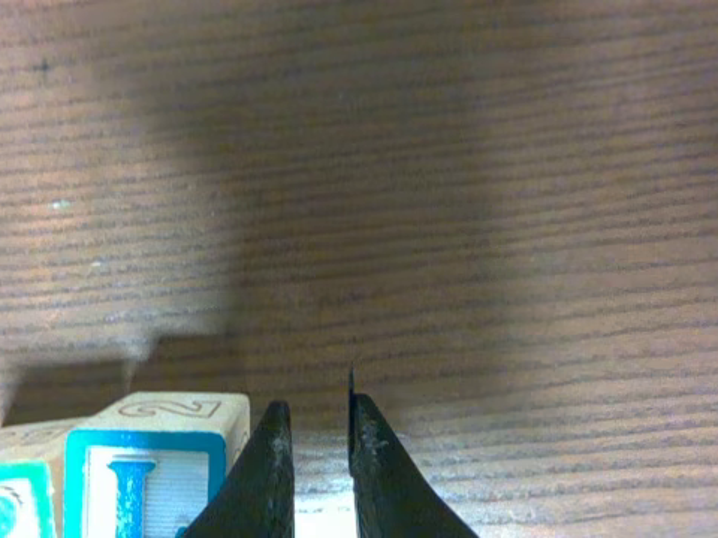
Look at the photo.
Question: How far away from the viewer does the surface at (x=33, y=356) sit? A rough figure will do. Tell me briefly.
Answer: Its depth is about 110 mm.

Question: depth of the surface at (x=12, y=244)
A rough figure will do. Tell me briefly.
Answer: Close to 110 mm.

Question: Along the viewing direction, how far away is the surface at (x=126, y=214)? A rough figure will do. Tell me briefly.
Answer: Estimated at 113 mm.

Question: how far apart the surface at (x=325, y=316) and the surface at (x=12, y=244)
A rough figure will do. Tell me briefly.
Answer: Roughly 79 mm.

Question: What distance separates the surface at (x=346, y=434) from the camera? A rough figure will do. Tell me briefly.
Answer: I'd estimate 116 mm.

